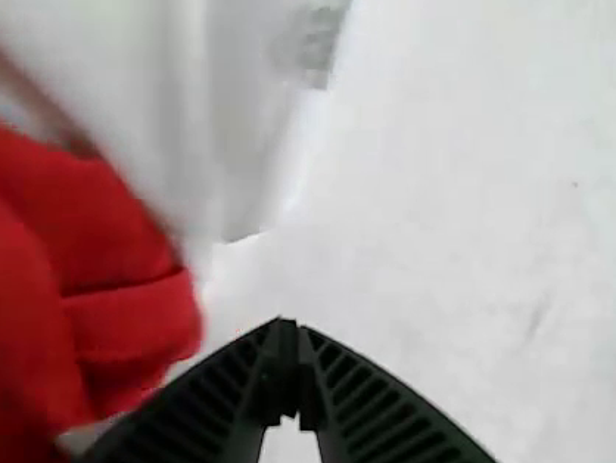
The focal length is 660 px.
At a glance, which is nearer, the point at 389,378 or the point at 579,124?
the point at 389,378

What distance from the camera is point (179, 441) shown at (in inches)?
3.74

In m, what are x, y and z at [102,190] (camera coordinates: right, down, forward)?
(-0.035, -0.007, 0.115)

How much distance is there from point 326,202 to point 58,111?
0.058 meters

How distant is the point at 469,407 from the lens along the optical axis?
0.553ft

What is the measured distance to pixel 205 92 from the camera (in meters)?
0.115

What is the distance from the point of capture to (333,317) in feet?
0.523

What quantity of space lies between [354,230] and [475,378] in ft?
0.166

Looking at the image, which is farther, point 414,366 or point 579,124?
point 414,366

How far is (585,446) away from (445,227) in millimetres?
75

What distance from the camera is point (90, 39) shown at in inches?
4.35

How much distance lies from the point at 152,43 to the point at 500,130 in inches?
2.89

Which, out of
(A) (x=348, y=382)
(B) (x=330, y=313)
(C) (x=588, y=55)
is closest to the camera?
(A) (x=348, y=382)

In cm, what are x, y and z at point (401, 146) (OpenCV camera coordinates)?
(2.0, -1.8, 14.3)

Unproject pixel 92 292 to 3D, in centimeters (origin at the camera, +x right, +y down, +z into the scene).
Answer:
(-3.7, 1.0, 11.4)

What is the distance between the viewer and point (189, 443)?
3.76 inches

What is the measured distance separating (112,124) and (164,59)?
0.048ft

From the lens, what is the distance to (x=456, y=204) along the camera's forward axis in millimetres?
147

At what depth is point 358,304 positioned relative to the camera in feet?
0.518

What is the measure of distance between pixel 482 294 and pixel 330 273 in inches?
1.43

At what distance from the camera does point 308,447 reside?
17.5 centimetres

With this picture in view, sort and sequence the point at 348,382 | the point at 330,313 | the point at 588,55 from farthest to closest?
the point at 330,313, the point at 588,55, the point at 348,382
